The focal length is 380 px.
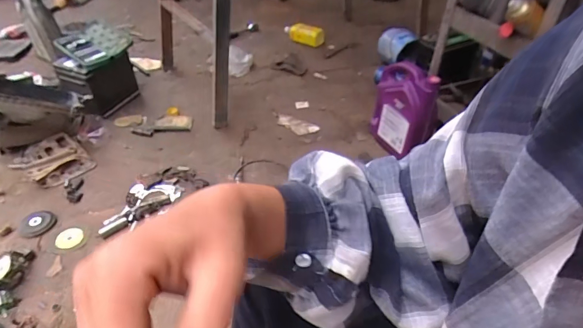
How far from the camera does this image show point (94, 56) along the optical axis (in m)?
1.118

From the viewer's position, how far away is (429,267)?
0.319 meters

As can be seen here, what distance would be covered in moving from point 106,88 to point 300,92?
67.3 cm

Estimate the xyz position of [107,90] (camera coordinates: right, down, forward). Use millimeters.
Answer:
(-581, -231, 1185)

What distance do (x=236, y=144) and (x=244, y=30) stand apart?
2.115 ft

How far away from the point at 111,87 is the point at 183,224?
1.165 metres

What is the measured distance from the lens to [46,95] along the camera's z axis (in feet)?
3.580

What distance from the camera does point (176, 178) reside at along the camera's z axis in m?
1.066

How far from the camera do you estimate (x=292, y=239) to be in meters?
0.271

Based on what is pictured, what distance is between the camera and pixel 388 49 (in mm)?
2013

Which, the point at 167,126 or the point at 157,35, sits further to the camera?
the point at 157,35

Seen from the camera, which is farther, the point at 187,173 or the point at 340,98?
the point at 340,98

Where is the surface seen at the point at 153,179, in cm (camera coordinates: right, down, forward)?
(-39.1, 4.4, 106.4)

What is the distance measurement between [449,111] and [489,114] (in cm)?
113.7

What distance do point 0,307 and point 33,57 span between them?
3.266ft

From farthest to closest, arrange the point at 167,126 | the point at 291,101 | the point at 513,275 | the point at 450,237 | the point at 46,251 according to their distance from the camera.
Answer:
the point at 291,101 → the point at 167,126 → the point at 46,251 → the point at 450,237 → the point at 513,275

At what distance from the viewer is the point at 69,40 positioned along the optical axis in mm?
1120

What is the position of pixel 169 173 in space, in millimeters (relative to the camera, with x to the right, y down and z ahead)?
(-353, 27, 1081)

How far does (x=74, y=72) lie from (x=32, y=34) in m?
0.413

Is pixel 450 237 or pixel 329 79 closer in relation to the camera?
pixel 450 237

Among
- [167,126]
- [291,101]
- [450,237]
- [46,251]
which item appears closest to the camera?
[450,237]

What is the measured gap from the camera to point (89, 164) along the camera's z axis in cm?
109.5

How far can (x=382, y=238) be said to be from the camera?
334 mm
